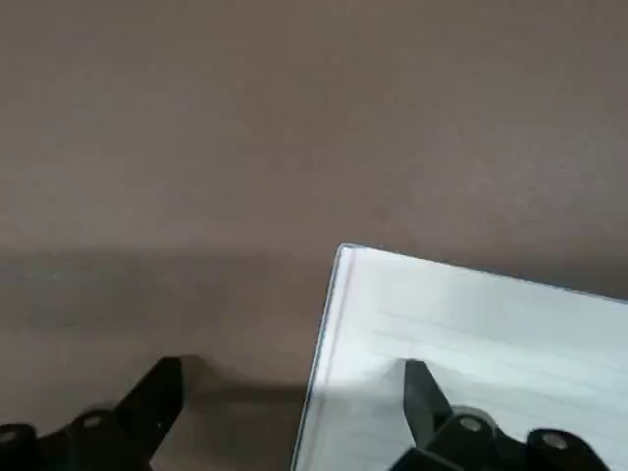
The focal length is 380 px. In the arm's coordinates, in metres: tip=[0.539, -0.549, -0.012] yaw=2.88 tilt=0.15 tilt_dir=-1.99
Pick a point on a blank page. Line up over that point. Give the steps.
Blank page: at (533, 353)
Going straight down, the gripper lands at: (295, 364)
Offset right in the image ≈ 0.088 m
Offset up in the image ≈ 0.008 m
Image right, in the arm's axes = (cos(yaw), sin(yaw)) = (cos(2.88), sin(2.88)) = (-0.966, 0.259)
Image up, in the arm's axes = (-sin(yaw), cos(yaw)) = (-0.259, -0.966)
Move = offset right × image right + offset up × image up = 0.088 × (-0.966, 0.259) + 0.008 × (-0.259, -0.966) = (-0.087, 0.015) m
Target = tip + move = (0.539, -0.549) + (-0.087, 0.015) = (0.452, -0.534) m
Length of the move = √((-0.087)² + 0.015²) = 0.088 m
Lined up before moving (within 0.02 m)? 0.088 ≥ 0.02, so no
